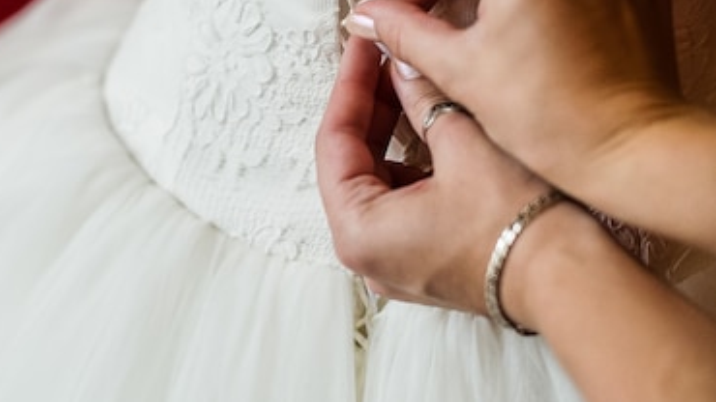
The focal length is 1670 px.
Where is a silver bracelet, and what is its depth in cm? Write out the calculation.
Position in the image: (504, 256)
Endpoints: (492, 321), (548, 190)
Span in pixels = sqrt((548 - 492)**2 + (321 - 190)**2) = 142 px
Actual span ~ 5.7 cm
Depth = focal length * actual span / span in pixels = 1670 * 5.7 / 142 = 67.0 cm
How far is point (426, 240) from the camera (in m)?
0.680
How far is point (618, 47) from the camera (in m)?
0.644
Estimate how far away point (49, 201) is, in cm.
88.5
